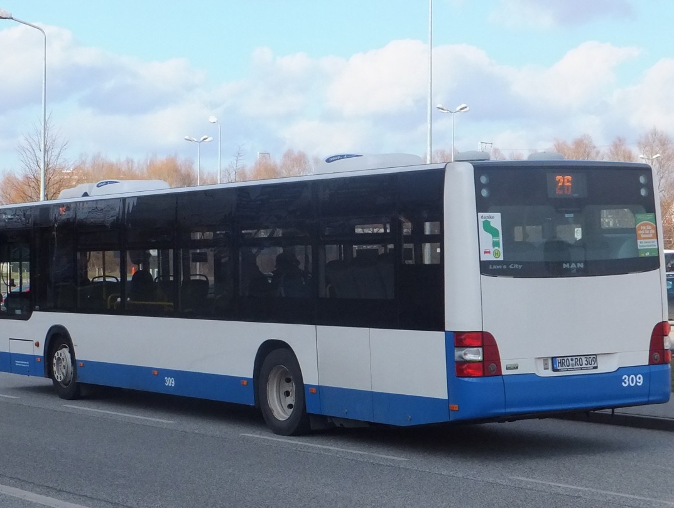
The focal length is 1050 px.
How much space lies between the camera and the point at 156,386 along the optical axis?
45.0ft

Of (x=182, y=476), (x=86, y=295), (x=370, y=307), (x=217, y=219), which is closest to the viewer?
(x=182, y=476)

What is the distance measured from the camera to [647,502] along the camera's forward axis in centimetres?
785

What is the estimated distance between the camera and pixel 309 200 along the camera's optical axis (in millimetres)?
11419

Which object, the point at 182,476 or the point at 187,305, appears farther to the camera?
the point at 187,305

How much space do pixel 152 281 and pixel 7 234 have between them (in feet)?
14.0

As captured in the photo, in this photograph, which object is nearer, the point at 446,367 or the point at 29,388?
the point at 446,367

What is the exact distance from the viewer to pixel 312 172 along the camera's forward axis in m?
12.0

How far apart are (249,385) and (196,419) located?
151cm

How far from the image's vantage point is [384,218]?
34.4ft

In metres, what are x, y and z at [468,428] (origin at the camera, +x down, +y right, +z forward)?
(2.05, 1.55, 12.38)

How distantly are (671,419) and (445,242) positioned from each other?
3.88m

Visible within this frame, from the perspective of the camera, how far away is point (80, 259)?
15163 millimetres

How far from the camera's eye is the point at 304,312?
11379mm

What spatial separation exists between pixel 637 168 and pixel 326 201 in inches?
126

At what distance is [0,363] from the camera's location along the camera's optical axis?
16899 millimetres

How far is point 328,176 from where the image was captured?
37.1 feet

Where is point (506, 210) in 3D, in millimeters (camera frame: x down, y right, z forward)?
(-400, 1575, 9803)

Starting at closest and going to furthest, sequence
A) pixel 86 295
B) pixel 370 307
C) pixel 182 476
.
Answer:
pixel 182 476 → pixel 370 307 → pixel 86 295

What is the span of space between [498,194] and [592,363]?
6.05 ft

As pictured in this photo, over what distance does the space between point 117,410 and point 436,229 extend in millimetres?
6349

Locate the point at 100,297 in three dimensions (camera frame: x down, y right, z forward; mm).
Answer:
(616, -3341, 14816)

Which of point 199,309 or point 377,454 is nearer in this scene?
point 377,454
